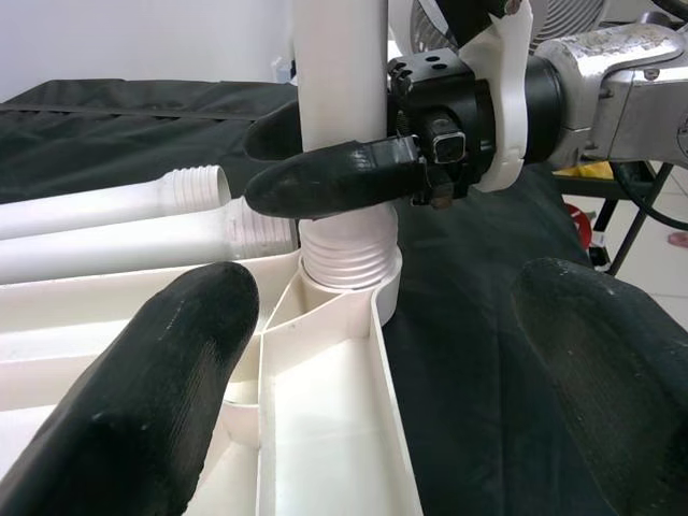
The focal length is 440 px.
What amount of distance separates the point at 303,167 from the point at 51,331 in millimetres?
189

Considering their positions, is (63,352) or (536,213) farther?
(536,213)

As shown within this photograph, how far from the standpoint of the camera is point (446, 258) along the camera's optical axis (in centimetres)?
30.4

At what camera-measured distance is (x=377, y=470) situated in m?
0.184

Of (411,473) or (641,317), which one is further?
(411,473)

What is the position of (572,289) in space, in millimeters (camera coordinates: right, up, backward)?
(41, -6, -81)

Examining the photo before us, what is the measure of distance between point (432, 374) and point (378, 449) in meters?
0.055

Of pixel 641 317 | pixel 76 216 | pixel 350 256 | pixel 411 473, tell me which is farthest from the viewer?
pixel 76 216

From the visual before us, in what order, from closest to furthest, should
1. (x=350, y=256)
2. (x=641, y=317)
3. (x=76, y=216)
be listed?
1. (x=641, y=317)
2. (x=350, y=256)
3. (x=76, y=216)

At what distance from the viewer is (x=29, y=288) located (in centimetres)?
24.2

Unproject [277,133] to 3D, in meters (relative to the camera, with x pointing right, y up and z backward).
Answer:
(-0.042, 0.072, -0.250)

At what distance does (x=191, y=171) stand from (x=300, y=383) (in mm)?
184

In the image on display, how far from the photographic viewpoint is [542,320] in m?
0.089

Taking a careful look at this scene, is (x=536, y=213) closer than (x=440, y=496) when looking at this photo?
No

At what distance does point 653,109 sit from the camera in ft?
0.648

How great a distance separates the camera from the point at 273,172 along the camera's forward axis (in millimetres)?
189

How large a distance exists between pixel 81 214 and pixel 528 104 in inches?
11.67

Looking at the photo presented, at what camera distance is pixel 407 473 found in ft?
0.556

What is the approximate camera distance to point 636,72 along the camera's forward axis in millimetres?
192

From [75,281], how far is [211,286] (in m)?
0.209

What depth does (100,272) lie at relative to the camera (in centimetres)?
28.3

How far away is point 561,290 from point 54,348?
0.864ft

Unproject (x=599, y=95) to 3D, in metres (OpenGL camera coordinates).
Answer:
(0.113, 0.074, -0.196)
